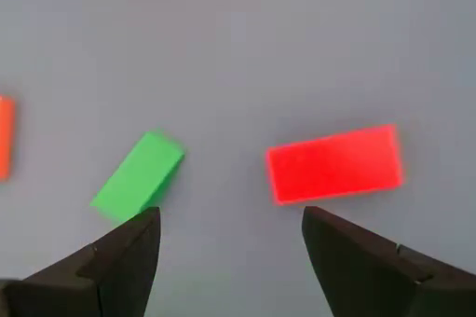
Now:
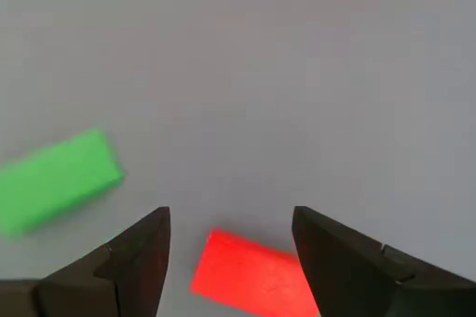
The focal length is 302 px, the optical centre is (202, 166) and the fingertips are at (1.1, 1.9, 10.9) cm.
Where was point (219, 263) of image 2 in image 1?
[291, 171]
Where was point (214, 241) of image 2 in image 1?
[277, 159]
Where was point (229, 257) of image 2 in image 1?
[299, 163]
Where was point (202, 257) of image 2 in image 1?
[272, 174]
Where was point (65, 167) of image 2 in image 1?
[141, 165]
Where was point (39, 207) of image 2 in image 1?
[139, 199]
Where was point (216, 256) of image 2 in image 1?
[286, 168]
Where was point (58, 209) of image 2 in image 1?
[152, 194]
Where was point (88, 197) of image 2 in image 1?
[168, 179]
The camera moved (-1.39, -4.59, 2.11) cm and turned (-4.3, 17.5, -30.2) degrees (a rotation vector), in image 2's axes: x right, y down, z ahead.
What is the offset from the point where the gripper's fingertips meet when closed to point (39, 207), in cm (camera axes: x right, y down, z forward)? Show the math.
Same point in image 1: (139, 199)
Lens distortion: small
With the camera's turn undone = (139, 199) rotated by (4.3, -17.5, 30.2) degrees = (34, 113)
Shift in y = 113 - 207 = -94 px
Pixels from centre = 113 - 166 = -53 px
Depth = (focal length · move down - pixels from centre · move ahead) / shift = (302 · (-4.59) - (-53) · 2.11) / (-94) = (-1386.18 - (-111.83)) / (-94) = -1274.35 / (-94) = 13.6 cm
Right of the camera = (x - centre x) · depth / focal length = (39 - 202) · 13.6 / 302 = -7.3 cm
Down from the camera = (y - centre y) · depth / focal length = (207 - 166) · 13.6 / 302 = 1.8 cm
Offset = (right, down, depth) - fingertips = (-7.3, 1.8, 13.6) - (1.1, 1.9, 10.9) = (-8.4, -0.1, 2.7) cm
Between the fingers? no
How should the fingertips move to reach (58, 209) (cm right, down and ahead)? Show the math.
Same point in image 1: (152, 194)
Lens distortion: small
With the camera's turn undone = (152, 194) rotated by (4.3, -17.5, 30.2) degrees = (51, 116)
Shift in y = 116 - 209 = -93 px
Pixels from centre = 116 - 166 = -50 px
Depth = (focal length · move down - pixels from centre · move ahead) / shift = (302 · (-4.59) - (-50) · 2.11) / (-93) = (-1386.18 - (-105.5)) / (-93) = -1280.68 / (-93) = 13.8 cm
Right of the camera = (x - centre x) · depth / focal length = (58 - 202) · 13.8 / 302 = -6.6 cm
Down from the camera = (y - centre y) · depth / focal length = (209 - 166) · 13.8 / 302 = 2.0 cm
Offset = (right, down, depth) - fingertips = (-6.6, 2.0, 13.8) - (1.1, 1.9, 10.9) = (-7.7, 0.1, 2.9) cm
Between the fingers? no
